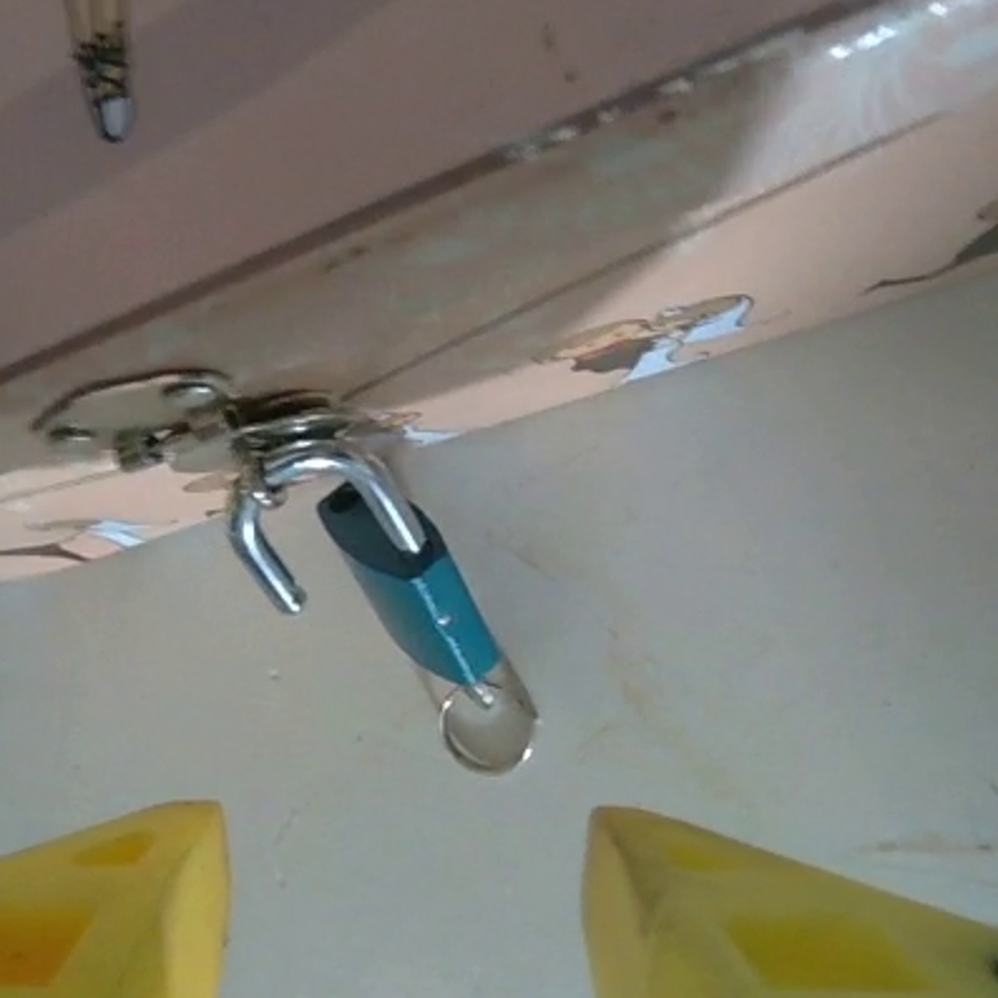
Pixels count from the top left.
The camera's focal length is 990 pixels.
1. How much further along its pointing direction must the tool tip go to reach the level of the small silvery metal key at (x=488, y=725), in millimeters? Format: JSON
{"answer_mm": 58}
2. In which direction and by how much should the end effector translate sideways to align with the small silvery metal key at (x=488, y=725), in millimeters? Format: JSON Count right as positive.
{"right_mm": 13}
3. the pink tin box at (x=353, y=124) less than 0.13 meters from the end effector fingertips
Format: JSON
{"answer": true}
